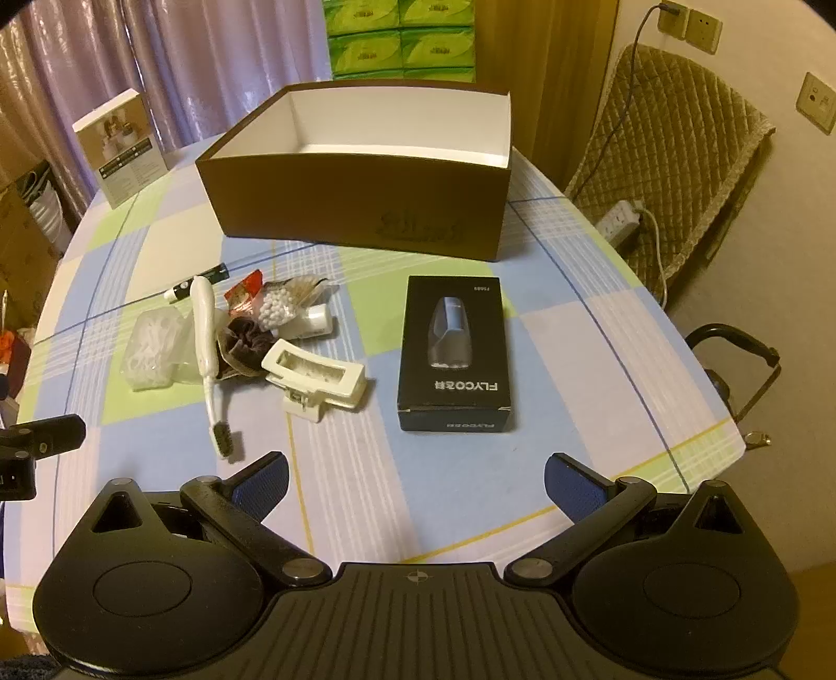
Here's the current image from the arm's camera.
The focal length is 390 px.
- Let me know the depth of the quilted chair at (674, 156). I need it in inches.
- 27.8 inches.
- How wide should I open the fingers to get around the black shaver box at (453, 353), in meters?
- 0.078 meters.
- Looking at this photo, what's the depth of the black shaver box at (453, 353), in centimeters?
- 28.2 centimeters.
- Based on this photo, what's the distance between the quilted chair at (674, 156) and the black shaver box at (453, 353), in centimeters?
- 89.3 centimeters.
